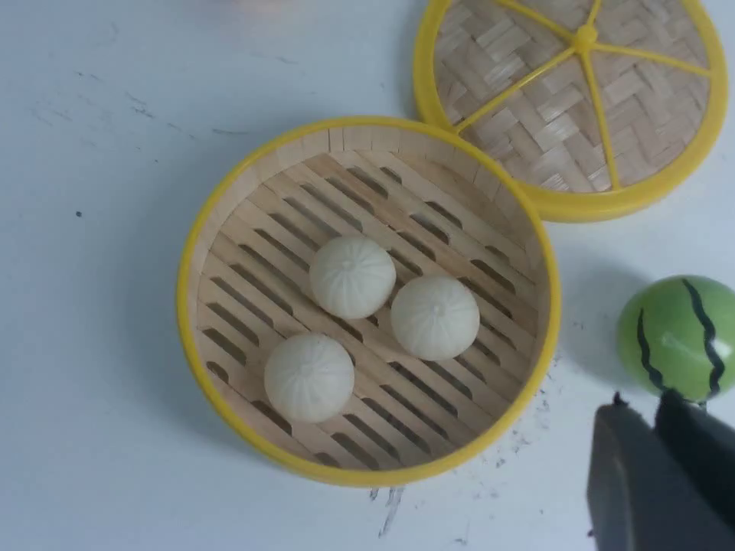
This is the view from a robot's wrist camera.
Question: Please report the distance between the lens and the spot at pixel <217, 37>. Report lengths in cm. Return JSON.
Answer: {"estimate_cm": 51.3}

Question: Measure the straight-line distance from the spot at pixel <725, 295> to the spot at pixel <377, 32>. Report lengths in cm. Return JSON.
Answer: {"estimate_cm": 29.9}

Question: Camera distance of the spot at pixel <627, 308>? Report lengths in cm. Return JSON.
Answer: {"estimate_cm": 41.1}

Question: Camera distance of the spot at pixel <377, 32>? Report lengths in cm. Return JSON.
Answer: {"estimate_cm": 51.5}

